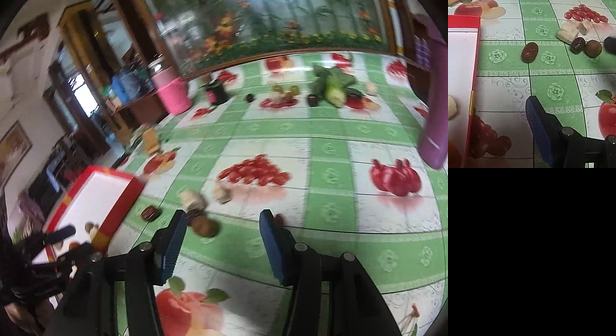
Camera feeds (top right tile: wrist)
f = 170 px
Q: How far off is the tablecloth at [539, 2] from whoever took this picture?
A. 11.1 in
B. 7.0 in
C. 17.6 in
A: A
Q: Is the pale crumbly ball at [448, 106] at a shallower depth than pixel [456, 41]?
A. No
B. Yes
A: B
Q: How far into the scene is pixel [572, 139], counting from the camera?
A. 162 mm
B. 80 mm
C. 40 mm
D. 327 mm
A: B
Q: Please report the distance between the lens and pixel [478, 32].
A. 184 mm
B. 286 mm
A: A
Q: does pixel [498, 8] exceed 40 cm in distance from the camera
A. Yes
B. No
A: B
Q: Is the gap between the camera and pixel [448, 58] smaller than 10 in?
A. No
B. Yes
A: B
